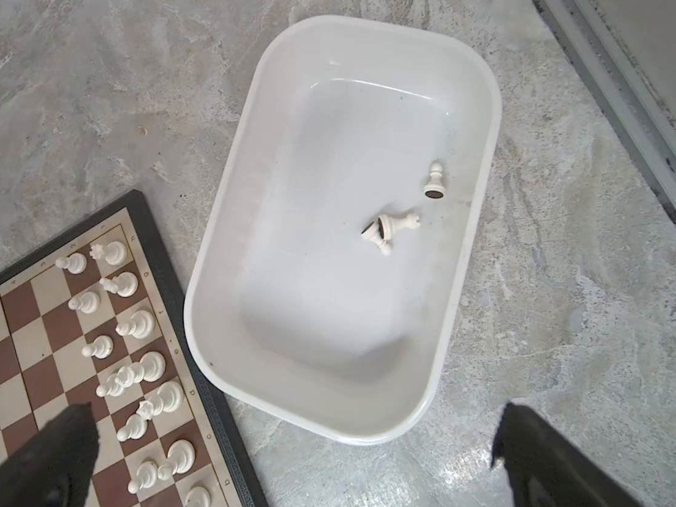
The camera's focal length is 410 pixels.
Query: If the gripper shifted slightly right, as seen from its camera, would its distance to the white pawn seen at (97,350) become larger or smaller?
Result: Larger.
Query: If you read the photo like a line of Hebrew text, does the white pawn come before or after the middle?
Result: After.
